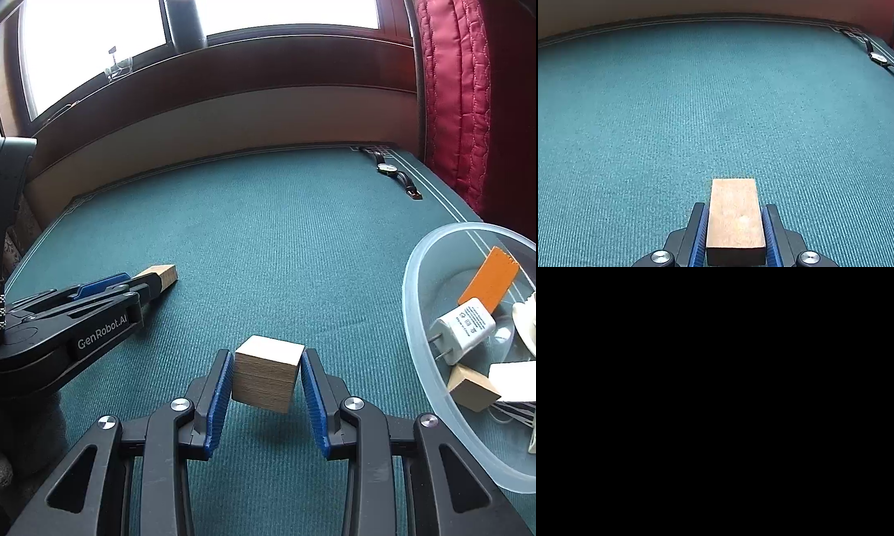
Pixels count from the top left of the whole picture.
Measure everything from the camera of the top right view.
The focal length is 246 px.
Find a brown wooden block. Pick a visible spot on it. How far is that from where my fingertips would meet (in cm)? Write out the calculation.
Where the fingertips would meet: at (733, 210), depth ~ 13.1 cm
Brown wooden block: at (736, 221), depth ~ 11.2 cm
Forward = object depth - fingertip depth = 11.2 - 13.1 = -1.9 cm
Right of the fingertips ~ 0.2 cm
Down from the fingertips ~ 0.1 cm
Distance = sqrt(forward**2 + right**2 + down**2) = sqrt((-1.9)**2 + 0.2**2 + 0.1**2) = 1.9 cm
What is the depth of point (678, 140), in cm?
18.9
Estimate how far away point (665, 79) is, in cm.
24.3
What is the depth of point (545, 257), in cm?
11.3
